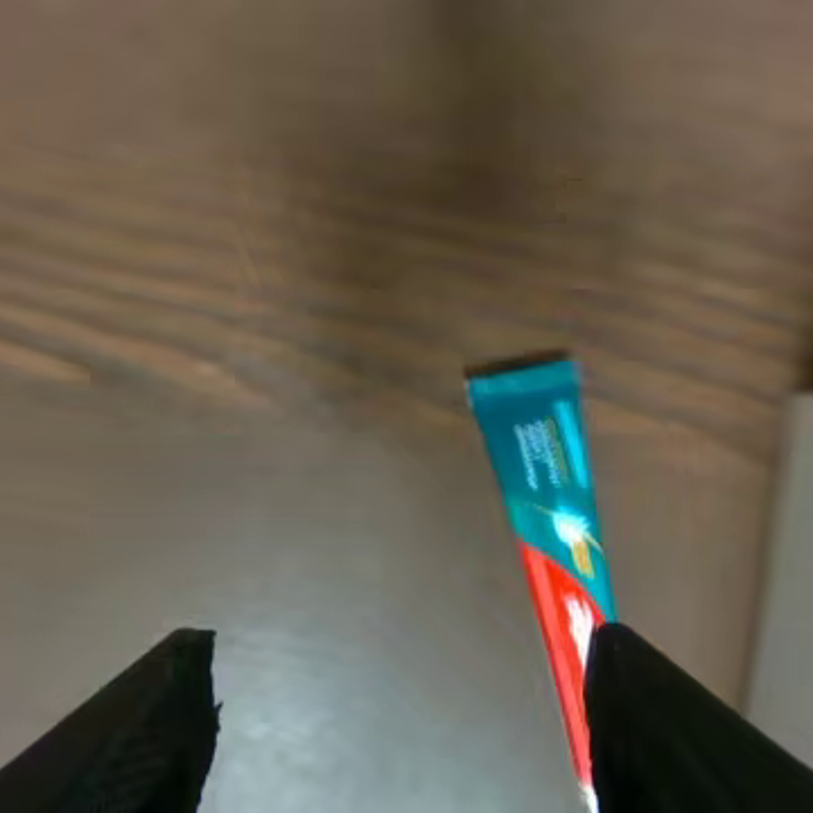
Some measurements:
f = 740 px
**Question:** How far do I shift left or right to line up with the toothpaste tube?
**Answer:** My estimate is 1.7 in right.

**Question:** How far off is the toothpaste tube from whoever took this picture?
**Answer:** About 8.9 in from the camera.

